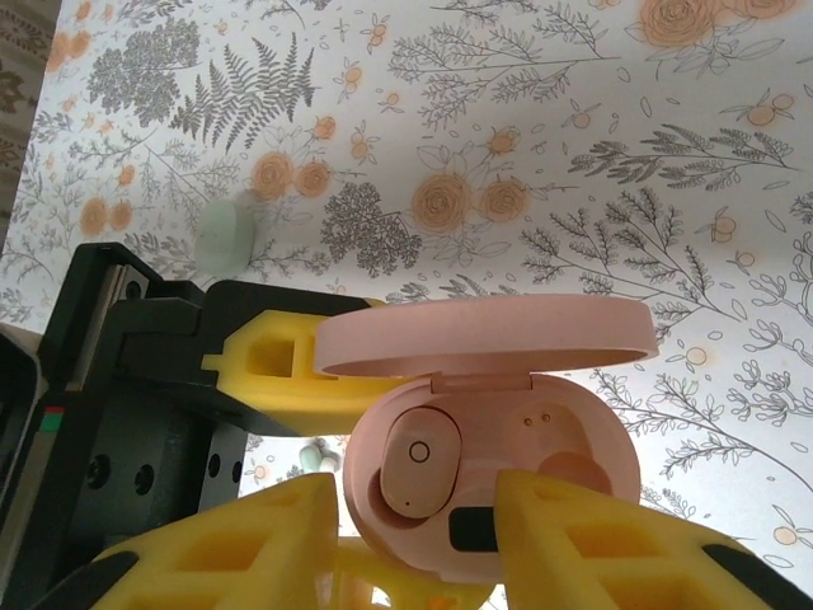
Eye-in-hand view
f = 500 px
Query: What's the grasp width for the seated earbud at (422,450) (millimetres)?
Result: 15 millimetres
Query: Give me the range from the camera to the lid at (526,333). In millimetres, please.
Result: 71 millimetres
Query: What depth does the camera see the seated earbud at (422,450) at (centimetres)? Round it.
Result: 10 centimetres
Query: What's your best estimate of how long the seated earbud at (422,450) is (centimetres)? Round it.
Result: 2 centimetres
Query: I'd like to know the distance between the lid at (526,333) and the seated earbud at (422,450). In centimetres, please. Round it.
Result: 4 centimetres
